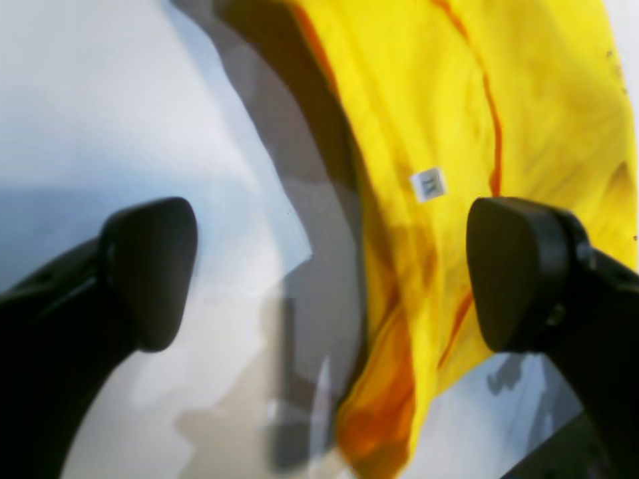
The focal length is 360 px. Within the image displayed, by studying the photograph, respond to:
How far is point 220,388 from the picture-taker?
0.395 feet

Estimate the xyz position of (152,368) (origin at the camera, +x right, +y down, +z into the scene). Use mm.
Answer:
(-50, 39, 110)

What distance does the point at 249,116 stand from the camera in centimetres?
12.8

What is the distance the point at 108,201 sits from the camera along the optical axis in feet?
0.35

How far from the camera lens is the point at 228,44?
4.90 inches

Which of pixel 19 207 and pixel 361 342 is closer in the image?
pixel 19 207

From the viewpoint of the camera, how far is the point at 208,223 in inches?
4.73

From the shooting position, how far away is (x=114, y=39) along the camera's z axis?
0.11 m

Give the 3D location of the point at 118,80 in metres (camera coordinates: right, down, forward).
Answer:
(-0.059, -0.047, 0.110)

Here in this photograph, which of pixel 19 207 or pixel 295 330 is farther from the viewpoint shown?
pixel 295 330

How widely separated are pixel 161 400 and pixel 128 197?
6.1 cm

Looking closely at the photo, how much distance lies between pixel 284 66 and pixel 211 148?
4.2 centimetres

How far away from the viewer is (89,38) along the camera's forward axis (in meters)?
0.11

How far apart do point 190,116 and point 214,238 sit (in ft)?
0.13

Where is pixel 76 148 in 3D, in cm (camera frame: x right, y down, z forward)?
(-6.7, -2.5, 10.4)

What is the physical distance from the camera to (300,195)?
13.6 centimetres

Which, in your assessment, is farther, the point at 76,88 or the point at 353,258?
the point at 353,258

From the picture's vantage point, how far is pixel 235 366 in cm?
12.3

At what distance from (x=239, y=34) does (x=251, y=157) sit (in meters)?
0.04

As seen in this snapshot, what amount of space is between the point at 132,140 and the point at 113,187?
15 millimetres

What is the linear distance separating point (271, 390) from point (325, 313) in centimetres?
3.4
